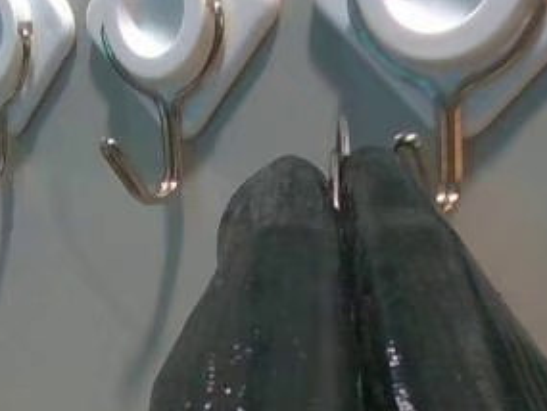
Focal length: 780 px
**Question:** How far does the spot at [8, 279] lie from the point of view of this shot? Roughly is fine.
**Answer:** 8 inches from the camera.

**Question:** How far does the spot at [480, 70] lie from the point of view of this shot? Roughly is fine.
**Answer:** 5 inches from the camera.

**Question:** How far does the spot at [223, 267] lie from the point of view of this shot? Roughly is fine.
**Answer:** 3 inches from the camera.

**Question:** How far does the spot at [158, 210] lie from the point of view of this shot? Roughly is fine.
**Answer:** 7 inches from the camera.

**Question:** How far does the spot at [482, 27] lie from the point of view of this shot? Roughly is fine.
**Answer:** 4 inches from the camera.

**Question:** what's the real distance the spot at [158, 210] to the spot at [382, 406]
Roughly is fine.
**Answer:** I get 5 inches.

